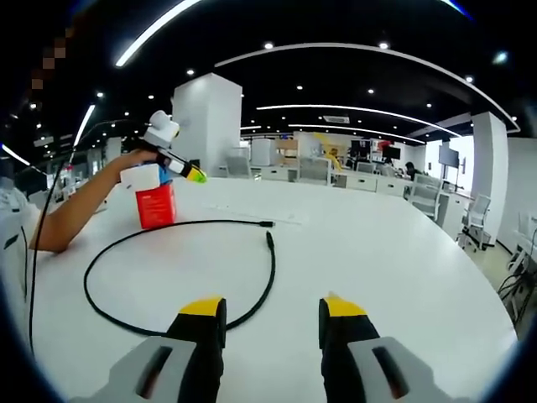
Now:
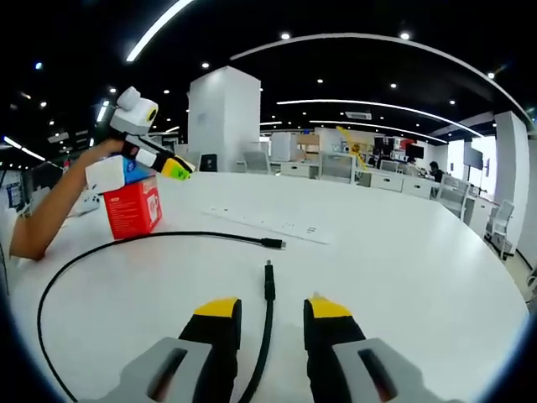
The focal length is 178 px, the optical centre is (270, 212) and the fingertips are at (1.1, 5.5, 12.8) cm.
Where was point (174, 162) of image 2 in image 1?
[194, 170]
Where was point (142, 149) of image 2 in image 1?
[173, 160]
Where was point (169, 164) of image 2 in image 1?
[193, 172]
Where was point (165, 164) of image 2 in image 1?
[190, 171]
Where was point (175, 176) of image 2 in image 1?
[197, 181]
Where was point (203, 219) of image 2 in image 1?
[212, 212]
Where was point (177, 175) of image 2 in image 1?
[198, 180]
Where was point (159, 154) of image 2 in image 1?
[185, 164]
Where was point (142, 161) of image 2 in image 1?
[172, 169]
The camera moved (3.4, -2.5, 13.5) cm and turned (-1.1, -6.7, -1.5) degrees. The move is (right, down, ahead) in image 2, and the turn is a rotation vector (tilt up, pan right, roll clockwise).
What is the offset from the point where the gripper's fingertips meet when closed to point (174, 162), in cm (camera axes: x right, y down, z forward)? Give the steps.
In image 1: (194, 170)
Lens distortion: too large to triangulate
Depth ≈ 24.7 cm
Right of the camera ≈ -15.4 cm
Down from the camera ≈ -8.0 cm
Offset = (right, down, depth) - fingertips = (-15.4, -8.0, 24.7) - (1.1, 5.5, 12.8) = (-16.5, -13.5, 11.9) cm
Between the fingers? no
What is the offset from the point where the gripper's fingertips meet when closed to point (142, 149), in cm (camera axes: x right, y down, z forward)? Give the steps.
In image 1: (173, 160)
Lens distortion: too large to triangulate
Depth ≈ 20.8 cm
Right of the camera ≈ -19.6 cm
Down from the camera ≈ -9.5 cm
Offset = (right, down, depth) - fingertips = (-19.6, -9.5, 20.8) - (1.1, 5.5, 12.8) = (-20.7, -15.0, 8.0) cm
Between the fingers? no
